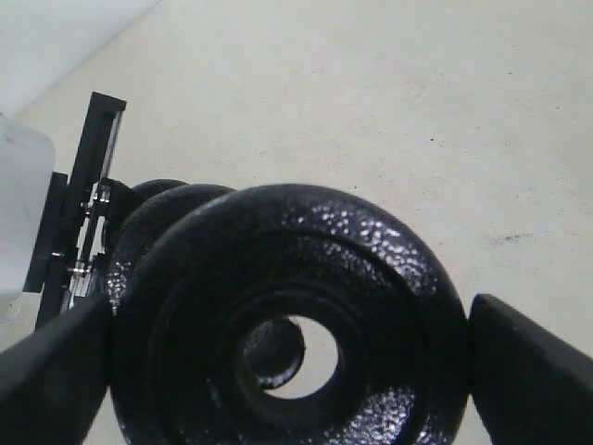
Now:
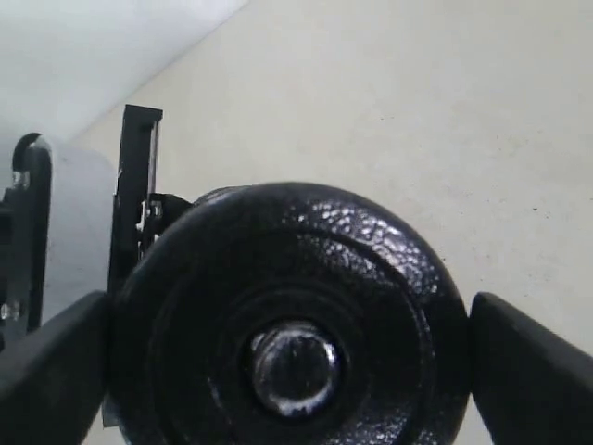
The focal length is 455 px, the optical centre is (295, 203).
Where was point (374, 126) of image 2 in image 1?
[295, 100]
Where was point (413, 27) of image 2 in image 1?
[332, 13]
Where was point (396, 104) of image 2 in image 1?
[314, 80]
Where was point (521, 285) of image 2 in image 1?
[401, 220]
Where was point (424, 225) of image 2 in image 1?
[331, 180]
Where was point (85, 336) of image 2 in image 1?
on the gripper
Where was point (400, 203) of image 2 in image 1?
[313, 163]
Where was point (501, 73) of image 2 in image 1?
[400, 50]
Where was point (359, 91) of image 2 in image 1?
[283, 70]
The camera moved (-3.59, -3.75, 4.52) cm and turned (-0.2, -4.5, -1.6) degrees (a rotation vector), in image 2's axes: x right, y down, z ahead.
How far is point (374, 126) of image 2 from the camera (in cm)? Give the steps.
In image 1: (295, 100)
Lens distortion: small
With the camera's turn undone = (295, 100) rotated by (0.2, 4.5, 1.6) degrees = (334, 99)
Shift in x = 334 - 374 = -40 px
Pixels from centre = 334 - 295 = 39 px
Depth = (focal length * move right - pixels from centre * move ahead) / shift = (455 * (-3.59) - 39 * 4.52) / (-40) = (-1633.45 - 176.28) / (-40) = -1809.73 / (-40) = 45.2 cm
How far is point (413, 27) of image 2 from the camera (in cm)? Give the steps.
In image 1: (332, 13)
Lens distortion: small
With the camera's turn undone = (332, 13) rotated by (0.2, 4.5, 1.6) degrees = (374, 11)
Shift in x = 374 - 413 = -39 px
Pixels from centre = 374 - 295 = 79 px
Depth = (focal length * move right - pixels from centre * move ahead) / shift = (455 * (-3.59) - 79 * 4.52) / (-39) = (-1633.45 - 357.08) / (-39) = -1990.53 / (-39) = 51.0 cm
